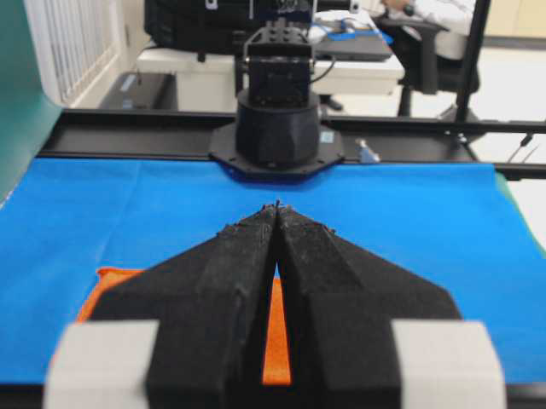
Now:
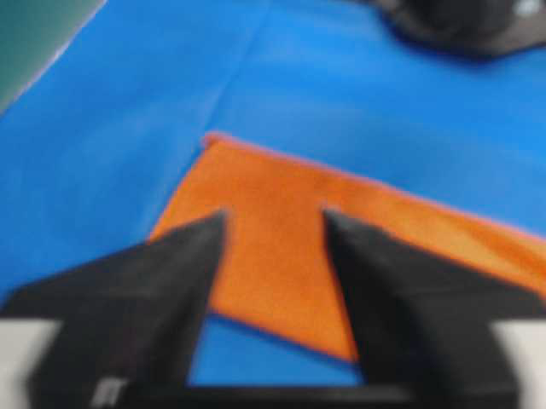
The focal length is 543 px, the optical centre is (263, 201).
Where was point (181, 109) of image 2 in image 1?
[78, 256]
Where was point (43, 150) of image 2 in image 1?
out of view
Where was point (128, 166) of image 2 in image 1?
[42, 302]
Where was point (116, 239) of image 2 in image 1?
[38, 350]
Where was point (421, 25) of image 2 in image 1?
[252, 165]
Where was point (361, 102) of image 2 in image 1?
[215, 224]
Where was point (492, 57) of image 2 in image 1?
[307, 175]
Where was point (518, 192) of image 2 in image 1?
hidden
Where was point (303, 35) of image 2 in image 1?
[166, 190]
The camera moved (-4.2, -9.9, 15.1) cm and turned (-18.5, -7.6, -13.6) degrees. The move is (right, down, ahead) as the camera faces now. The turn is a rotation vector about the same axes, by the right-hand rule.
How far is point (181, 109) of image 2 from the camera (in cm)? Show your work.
Match in image 1: (78, 256)
Lens distortion: small
Corrected for the turn = (78, 256) rotated by (18.5, 7.6, 13.6) degrees = (164, 44)
Shift in y = 44 - 109 = -65 px
Pixels from centre = 44 - 201 = -157 px
Depth = (focal length × move down - pixels from centre × move ahead) / shift = (543 × (-9.9) - (-157) × 15.1) / (-65) = (-5375.7 - (-2370.7)) / (-65) = -3005 / (-65) = 46.2 cm
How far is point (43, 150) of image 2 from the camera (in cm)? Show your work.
Match in image 1: out of view, so can't triangulate
Depth ≈ 42.5 cm
